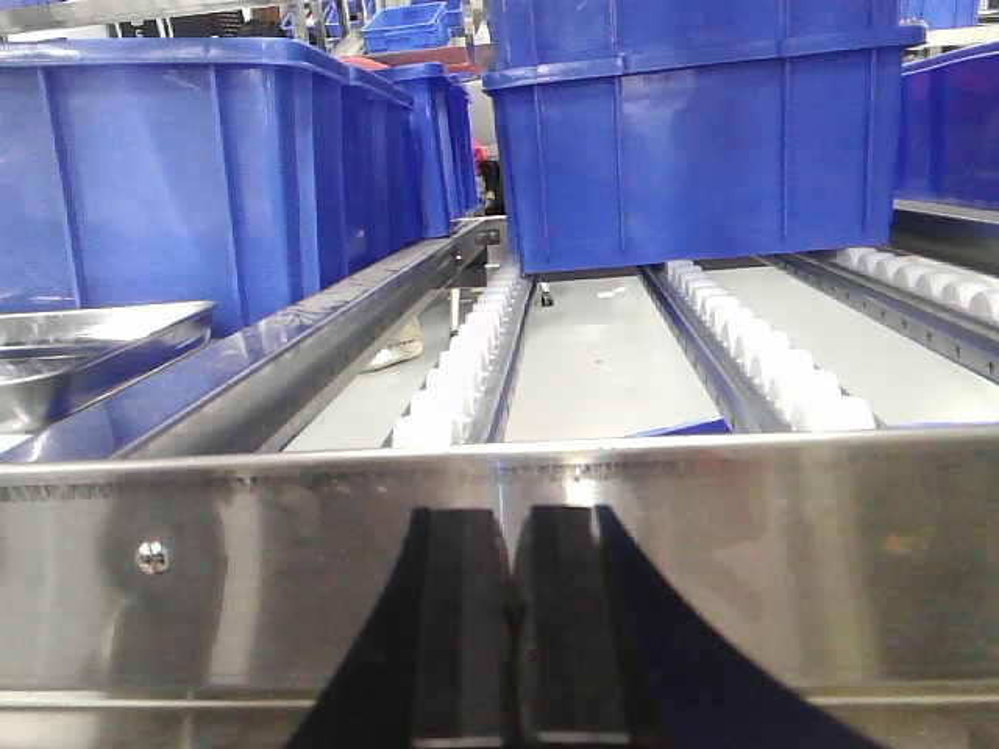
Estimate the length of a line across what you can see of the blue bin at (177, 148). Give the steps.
Physical size ≈ 15.2 cm
Edge pixels: (177, 39), (177, 298)
Size in the image = 298 - 39 = 259 px
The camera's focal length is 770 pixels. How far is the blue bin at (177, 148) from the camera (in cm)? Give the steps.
Depth = focal length × physical size / size in the image = 770 × 15.2 / 259 = 45.2 cm
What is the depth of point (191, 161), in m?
0.453
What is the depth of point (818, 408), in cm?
29.6
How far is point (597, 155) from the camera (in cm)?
65.4
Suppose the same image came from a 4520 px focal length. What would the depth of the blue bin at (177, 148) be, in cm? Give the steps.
Depth = focal length × physical size / size in the image = 4520 × 15.2 / 259 = 265.3 cm
